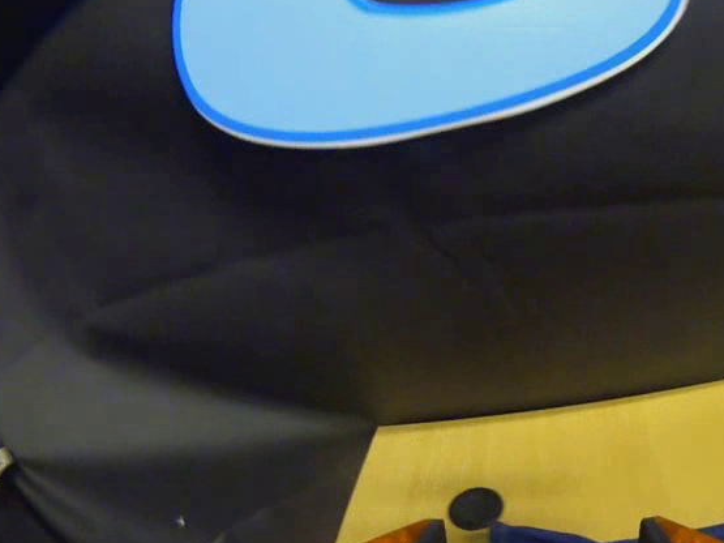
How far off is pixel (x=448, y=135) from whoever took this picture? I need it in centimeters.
The camera is 22.2 centimeters from pixel (x=448, y=135).
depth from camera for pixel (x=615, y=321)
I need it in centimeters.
27.5 centimeters, roughly.
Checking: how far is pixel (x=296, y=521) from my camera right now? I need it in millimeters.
Depth: 371 millimeters.
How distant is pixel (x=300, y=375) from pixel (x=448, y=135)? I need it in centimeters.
About 26.5 centimeters apart.
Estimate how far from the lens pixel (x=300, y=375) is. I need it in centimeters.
That's 37.9 centimeters.
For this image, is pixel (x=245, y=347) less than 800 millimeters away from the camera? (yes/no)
yes
